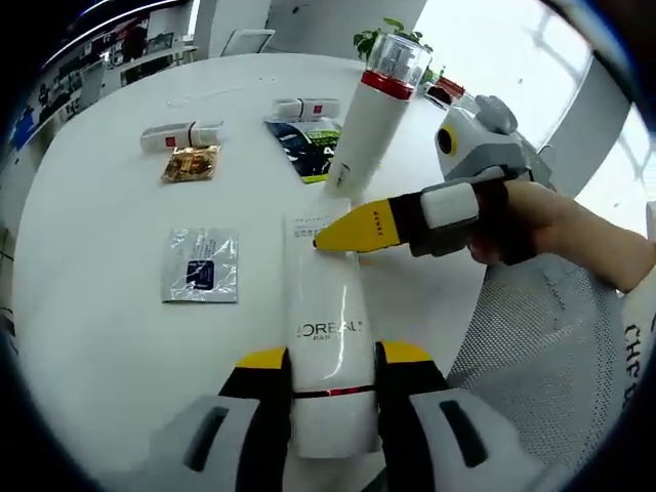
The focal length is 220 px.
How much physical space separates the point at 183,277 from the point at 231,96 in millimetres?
378

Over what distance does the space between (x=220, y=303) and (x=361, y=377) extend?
0.346 ft

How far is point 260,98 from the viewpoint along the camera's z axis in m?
0.331

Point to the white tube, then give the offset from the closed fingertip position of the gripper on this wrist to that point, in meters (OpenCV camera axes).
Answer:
(326, 338), offset (-0.001, -0.005, -0.024)

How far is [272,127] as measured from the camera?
10.60 inches

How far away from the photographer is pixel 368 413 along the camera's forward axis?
0.246 feet

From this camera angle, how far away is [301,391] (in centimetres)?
8.2

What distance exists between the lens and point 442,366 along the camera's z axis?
0.147 meters

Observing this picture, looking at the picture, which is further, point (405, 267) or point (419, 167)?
point (419, 167)

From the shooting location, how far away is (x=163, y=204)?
161 millimetres

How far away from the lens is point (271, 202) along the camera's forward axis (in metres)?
0.196

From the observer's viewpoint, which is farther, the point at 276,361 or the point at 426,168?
the point at 426,168

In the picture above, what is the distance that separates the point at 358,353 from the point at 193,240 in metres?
0.151

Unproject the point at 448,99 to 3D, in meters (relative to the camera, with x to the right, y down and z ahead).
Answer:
(0.751, -0.946, 1.025)

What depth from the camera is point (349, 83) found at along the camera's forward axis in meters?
0.550

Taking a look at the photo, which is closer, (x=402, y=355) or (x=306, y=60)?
(x=402, y=355)

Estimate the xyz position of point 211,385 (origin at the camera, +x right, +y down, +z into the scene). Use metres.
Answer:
(-0.078, 0.090, 0.101)

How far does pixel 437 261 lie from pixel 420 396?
175 millimetres
